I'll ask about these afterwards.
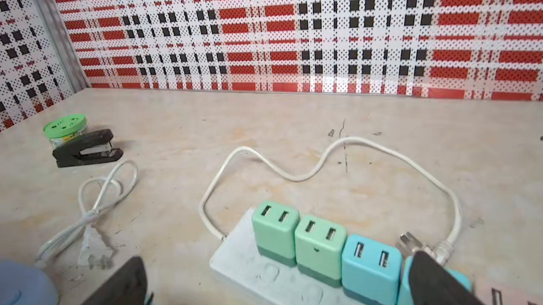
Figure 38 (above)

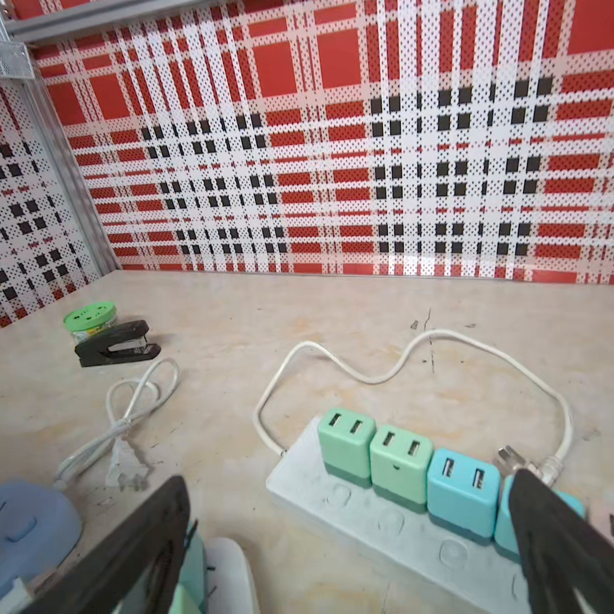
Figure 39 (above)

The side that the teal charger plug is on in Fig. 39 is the right.
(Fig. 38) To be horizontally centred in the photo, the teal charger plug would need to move left.
